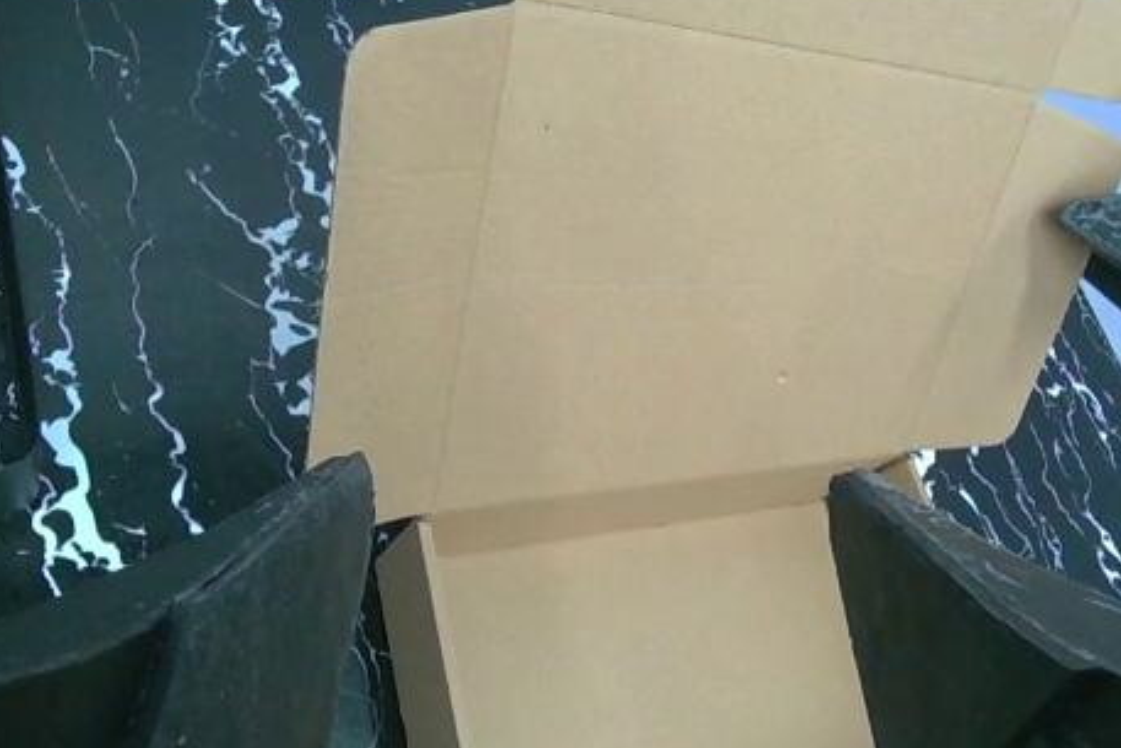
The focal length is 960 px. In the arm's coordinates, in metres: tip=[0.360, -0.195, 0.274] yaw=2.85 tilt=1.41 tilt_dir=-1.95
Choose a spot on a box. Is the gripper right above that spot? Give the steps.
Box: at (697, 239)
Where the gripper would land: (272, 727)
Error right in the image ≈ 0.093 m
Error up in the image ≈ 0.155 m
Image right, in the arm's axes = (cos(yaw), sin(yaw)) = (cos(2.85), sin(2.85)) = (-0.958, 0.287)
Image up, in the arm's axes = (-sin(yaw), cos(yaw)) = (-0.287, -0.958)
Move = error right × image right + error up × image up = 0.093 × (-0.958, 0.287) + 0.155 × (-0.287, -0.958) = (-0.134, -0.122) m
New position = tip + move = (0.360, -0.195) + (-0.134, -0.122) = (0.226, -0.317) m
Distance to move = √((-0.134)² + (-0.122)²) = 0.181 m
Lined up (within 0.02 m)? 0.181 ≥ 0.02, so no
